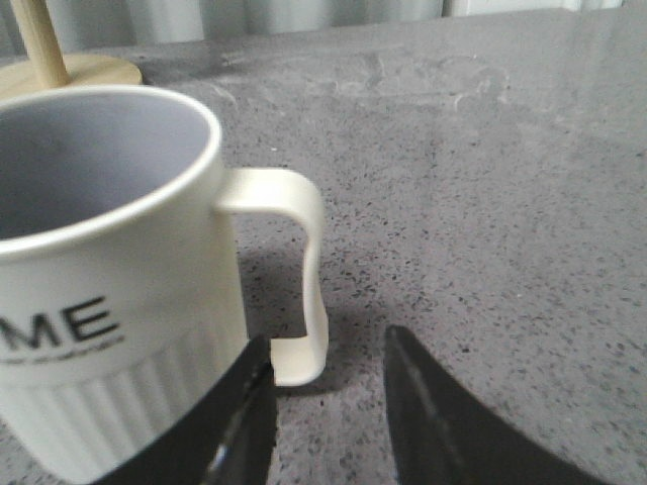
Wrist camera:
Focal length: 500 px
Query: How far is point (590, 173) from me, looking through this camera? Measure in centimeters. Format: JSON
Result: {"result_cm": 28.7}
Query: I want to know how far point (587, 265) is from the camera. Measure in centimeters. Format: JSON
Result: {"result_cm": 22.6}
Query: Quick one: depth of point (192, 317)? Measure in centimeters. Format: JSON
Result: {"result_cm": 12.5}
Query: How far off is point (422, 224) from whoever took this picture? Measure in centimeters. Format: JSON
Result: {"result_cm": 25.3}
